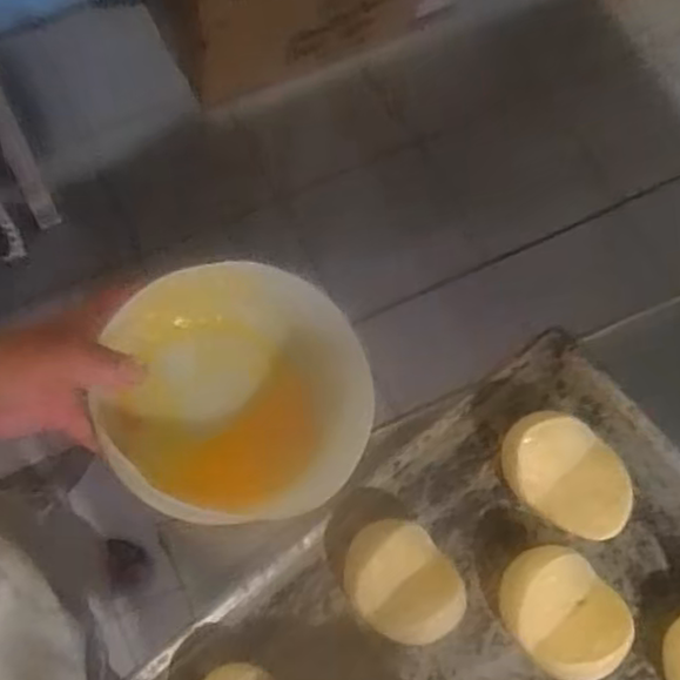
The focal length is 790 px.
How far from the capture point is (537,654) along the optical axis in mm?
538

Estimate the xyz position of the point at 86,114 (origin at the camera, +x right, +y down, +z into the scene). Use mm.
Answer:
(-554, -489, 1739)

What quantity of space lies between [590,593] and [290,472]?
229 millimetres

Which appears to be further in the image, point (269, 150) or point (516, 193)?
point (516, 193)

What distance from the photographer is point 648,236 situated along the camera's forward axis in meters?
1.640

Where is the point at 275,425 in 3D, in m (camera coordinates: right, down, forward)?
(-0.043, 0.057, 0.517)

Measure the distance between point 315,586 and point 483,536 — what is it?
13.0cm

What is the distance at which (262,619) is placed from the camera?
0.542 metres

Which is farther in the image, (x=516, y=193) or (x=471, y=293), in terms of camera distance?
(x=516, y=193)

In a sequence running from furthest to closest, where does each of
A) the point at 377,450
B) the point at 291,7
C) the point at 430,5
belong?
the point at 430,5, the point at 291,7, the point at 377,450

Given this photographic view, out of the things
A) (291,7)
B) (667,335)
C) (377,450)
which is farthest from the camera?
(291,7)

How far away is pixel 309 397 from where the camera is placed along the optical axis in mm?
510

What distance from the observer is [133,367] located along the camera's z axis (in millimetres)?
429

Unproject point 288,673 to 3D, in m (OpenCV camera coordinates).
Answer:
(-0.036, 0.234, 0.534)

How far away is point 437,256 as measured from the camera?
161.8 cm

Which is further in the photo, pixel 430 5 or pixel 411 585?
pixel 430 5

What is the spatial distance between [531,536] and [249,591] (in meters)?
0.212

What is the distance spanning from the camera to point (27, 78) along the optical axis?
170.1 cm

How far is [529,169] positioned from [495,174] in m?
0.073

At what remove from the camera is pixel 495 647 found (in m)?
0.557

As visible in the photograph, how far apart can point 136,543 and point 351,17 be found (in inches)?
41.96

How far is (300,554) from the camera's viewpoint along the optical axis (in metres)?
0.555

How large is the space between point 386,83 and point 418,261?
1.375 ft
